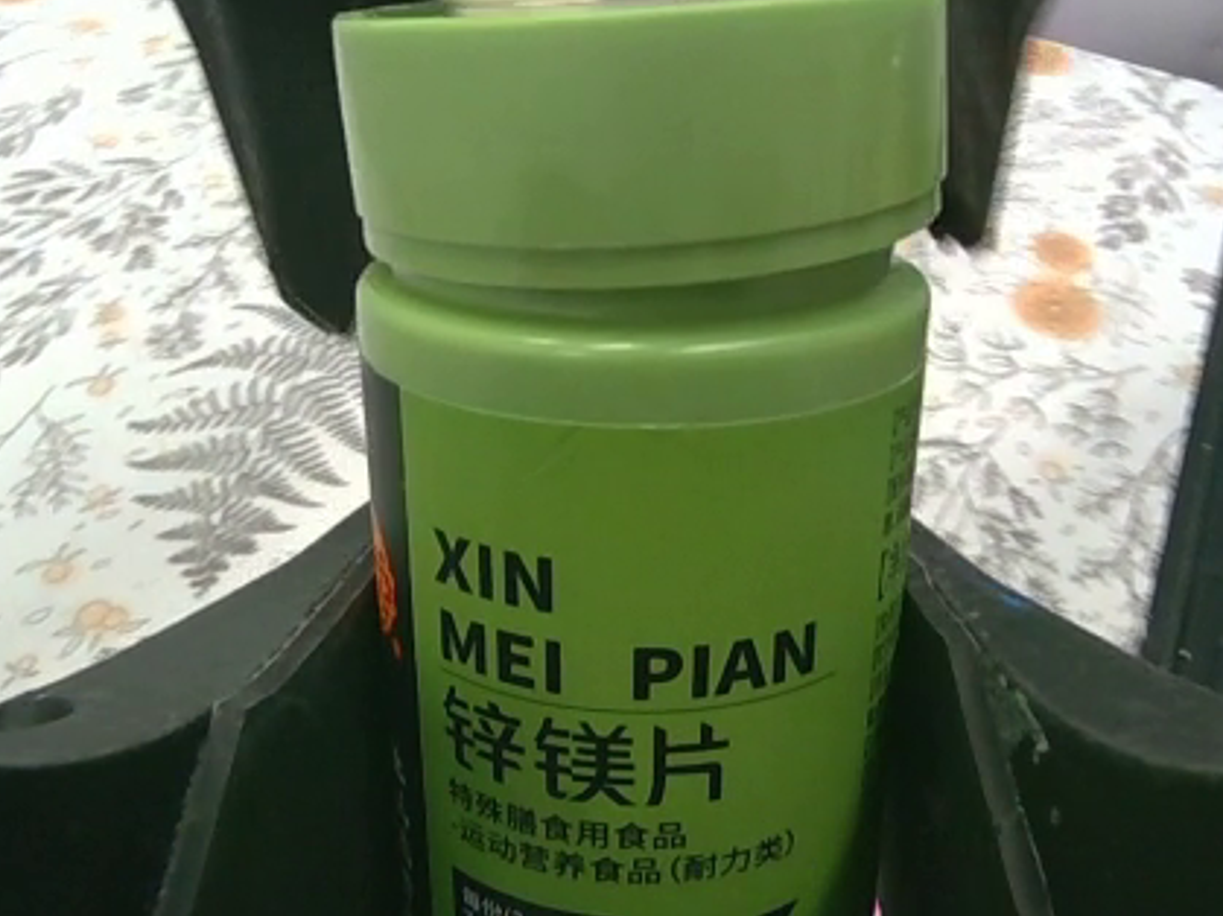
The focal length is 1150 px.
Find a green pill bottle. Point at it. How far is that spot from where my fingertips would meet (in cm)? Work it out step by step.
Where the fingertips would meet: at (643, 505), depth ≈ 14.9 cm
Green pill bottle: at (640, 313), depth ≈ 8.0 cm
Forward = object depth − fingertip depth = 8.0 − 14.9 = -6.9 cm
Right of the fingertips ≈ 0.0 cm
Down from the fingertips ≈ -2.2 cm
Distance = √(forward² + right² + down²) = √((-6.9)² + 0.0² + (-2.2)²) = 7.2 cm
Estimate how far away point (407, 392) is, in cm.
8.8
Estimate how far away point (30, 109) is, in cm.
58.2
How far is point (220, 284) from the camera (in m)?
0.500
